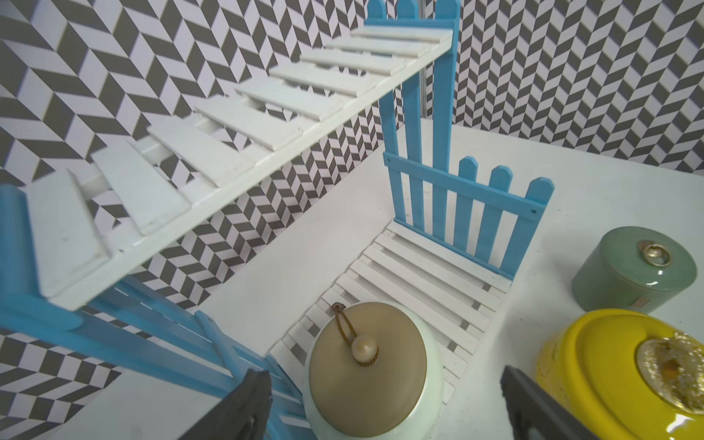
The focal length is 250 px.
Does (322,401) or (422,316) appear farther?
(422,316)

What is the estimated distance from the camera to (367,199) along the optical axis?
520 millimetres

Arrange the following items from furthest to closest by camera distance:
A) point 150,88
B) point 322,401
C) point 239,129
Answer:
point 150,88 > point 322,401 > point 239,129

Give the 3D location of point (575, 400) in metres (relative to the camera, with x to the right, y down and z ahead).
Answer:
(0.173, 0.132, 0.207)

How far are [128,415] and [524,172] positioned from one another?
74.3 cm

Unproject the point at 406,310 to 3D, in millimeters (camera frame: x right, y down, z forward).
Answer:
(34, 69, 237)

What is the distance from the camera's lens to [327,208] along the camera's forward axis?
52.4cm

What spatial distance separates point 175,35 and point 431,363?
17.27 inches

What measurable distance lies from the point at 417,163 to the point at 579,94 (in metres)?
0.451

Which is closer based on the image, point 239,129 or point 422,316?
point 239,129

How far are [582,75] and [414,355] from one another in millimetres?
616

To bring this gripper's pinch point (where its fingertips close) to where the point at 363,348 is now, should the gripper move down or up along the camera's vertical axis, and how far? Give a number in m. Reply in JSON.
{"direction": "down", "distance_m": 0.039}

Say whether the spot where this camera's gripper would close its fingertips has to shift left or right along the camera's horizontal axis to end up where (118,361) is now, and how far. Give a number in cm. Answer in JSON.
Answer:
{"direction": "left", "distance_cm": 10.7}

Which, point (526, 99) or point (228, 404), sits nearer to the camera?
point (228, 404)

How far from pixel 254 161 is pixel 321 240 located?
0.349 metres

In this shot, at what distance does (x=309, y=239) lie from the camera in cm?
47.5

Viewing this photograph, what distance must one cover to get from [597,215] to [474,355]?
0.322m

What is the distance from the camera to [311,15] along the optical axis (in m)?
0.403

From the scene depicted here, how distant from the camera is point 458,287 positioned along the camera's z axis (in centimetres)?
35.3

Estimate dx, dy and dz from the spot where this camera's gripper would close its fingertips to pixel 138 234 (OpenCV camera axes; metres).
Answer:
(-0.096, -0.051, 0.005)

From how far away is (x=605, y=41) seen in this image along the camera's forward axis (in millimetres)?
442

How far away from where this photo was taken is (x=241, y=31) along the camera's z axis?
0.341 metres

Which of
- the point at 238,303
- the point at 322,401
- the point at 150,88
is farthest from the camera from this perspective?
the point at 238,303

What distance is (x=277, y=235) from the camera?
0.518 meters

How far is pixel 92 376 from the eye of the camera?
339 millimetres

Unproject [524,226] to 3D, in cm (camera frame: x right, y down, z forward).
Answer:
(17.4, -0.9, 28.1)

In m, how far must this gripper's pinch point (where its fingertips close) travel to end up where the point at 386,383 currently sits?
0.122
